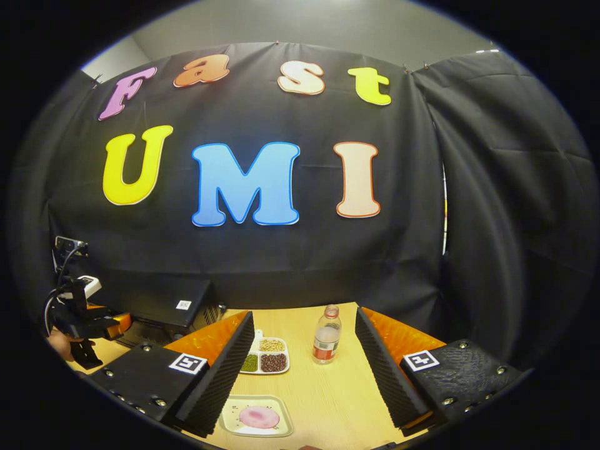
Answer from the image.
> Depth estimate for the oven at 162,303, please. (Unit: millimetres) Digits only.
350
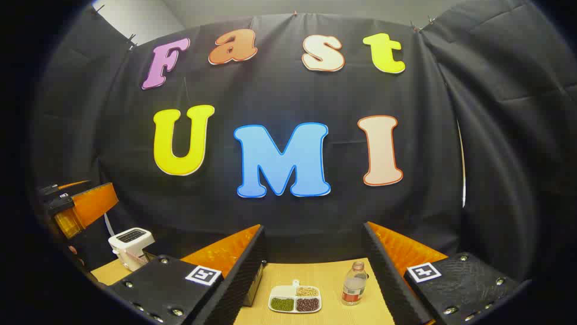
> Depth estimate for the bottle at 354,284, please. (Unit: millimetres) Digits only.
365
